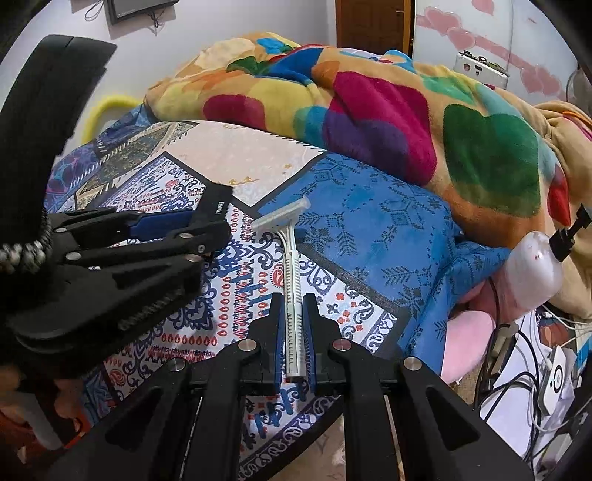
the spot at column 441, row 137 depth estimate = 19.7 cm.
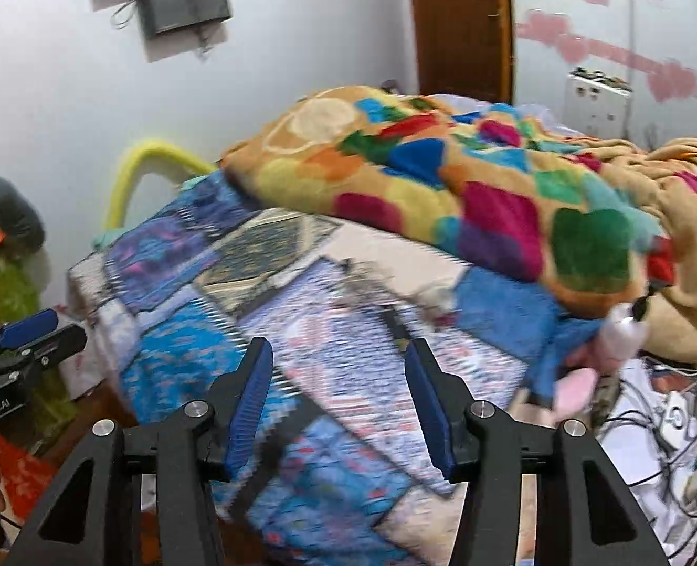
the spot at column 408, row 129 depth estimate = 68.1 cm.
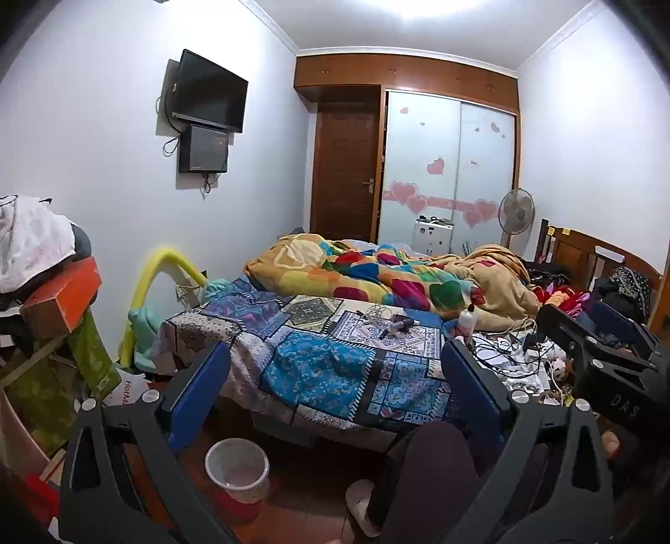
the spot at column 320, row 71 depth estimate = 224.6 cm.
